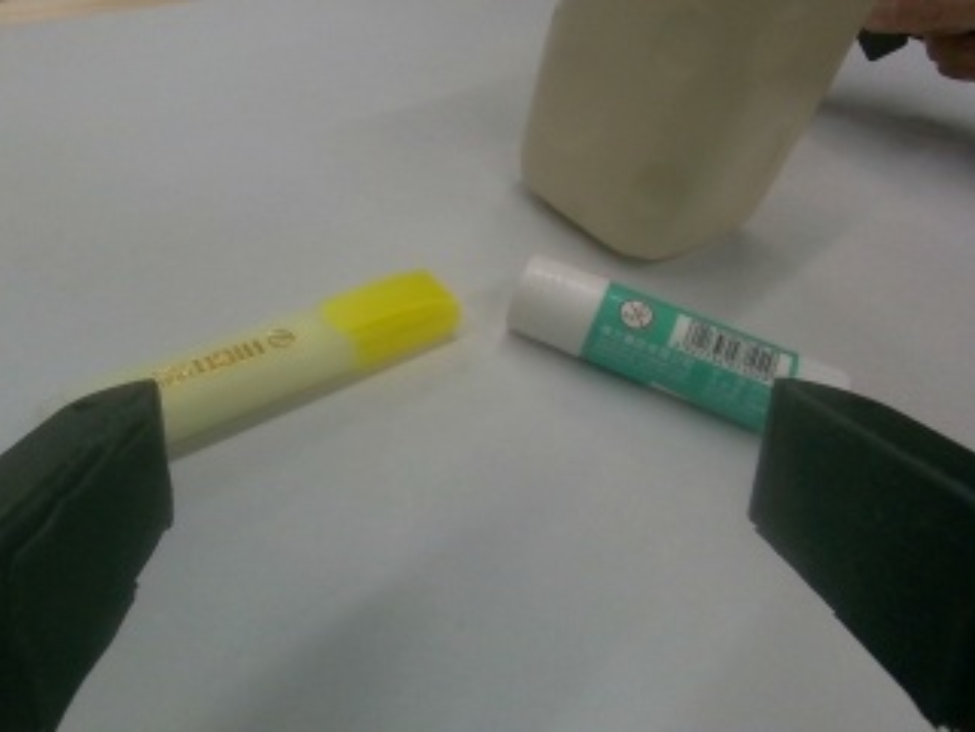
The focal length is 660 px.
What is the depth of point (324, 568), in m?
0.156
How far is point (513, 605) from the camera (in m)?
0.155
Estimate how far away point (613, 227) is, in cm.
24.3
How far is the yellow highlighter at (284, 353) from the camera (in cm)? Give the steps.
Real size: about 2.3 cm
Edge pixels: (273, 321), (300, 396)
Size in the image = sqrt((300 - 273)^2 + (396 - 321)^2) = 80 px
Depth = focal length * real size / size in the image = 660 * 2.3 / 80 = 19.0 cm
